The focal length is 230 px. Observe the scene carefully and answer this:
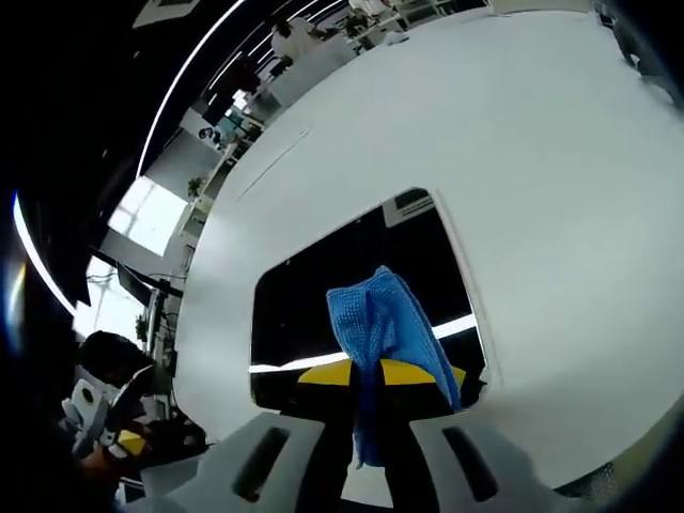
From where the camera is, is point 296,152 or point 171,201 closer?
point 296,152

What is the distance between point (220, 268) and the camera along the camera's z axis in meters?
0.397

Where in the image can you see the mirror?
(321,305)

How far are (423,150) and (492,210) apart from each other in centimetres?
9.5

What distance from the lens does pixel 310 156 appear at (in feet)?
1.095

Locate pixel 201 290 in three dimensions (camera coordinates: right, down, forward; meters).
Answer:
(-0.382, 0.074, 0.462)

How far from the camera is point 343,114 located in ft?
1.117

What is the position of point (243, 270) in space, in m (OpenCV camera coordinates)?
(-0.169, 0.016, 0.310)

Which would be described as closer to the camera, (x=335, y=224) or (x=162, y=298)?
(x=335, y=224)

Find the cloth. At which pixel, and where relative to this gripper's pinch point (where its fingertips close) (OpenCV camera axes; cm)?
(387, 321), offset (0.6, -2.3, -1.2)

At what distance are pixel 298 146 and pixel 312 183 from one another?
0.591 feet

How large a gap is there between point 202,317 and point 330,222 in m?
0.373

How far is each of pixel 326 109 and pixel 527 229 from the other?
481 millimetres

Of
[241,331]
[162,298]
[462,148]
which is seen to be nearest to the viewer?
[462,148]

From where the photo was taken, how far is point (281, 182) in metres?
0.362

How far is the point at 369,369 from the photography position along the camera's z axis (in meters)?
0.101

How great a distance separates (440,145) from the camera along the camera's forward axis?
173 mm

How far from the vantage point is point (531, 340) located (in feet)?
0.269

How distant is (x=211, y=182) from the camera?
3.314 m
